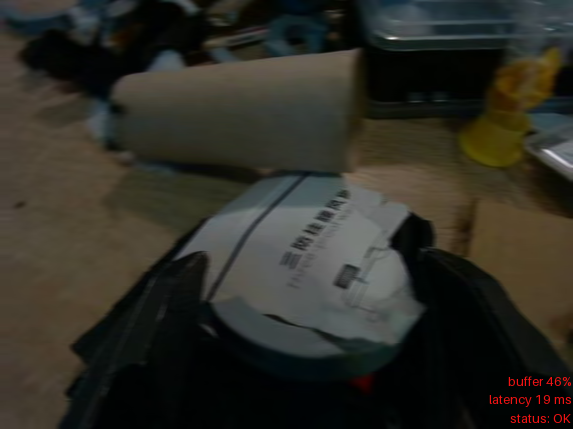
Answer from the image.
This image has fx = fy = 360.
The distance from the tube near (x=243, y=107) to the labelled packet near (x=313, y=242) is 6.3 cm.
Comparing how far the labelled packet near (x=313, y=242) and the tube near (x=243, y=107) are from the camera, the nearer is the labelled packet.
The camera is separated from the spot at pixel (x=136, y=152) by 19.1 cm.
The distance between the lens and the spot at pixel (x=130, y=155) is 20.6 cm.
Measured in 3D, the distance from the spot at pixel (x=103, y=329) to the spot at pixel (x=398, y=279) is 9.1 cm.
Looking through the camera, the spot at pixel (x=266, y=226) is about 12.1 cm away.
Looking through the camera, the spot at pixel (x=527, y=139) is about 18.0 cm away.
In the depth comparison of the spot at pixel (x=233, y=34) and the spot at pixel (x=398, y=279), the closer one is the spot at pixel (x=398, y=279).
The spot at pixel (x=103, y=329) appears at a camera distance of 11.2 cm.
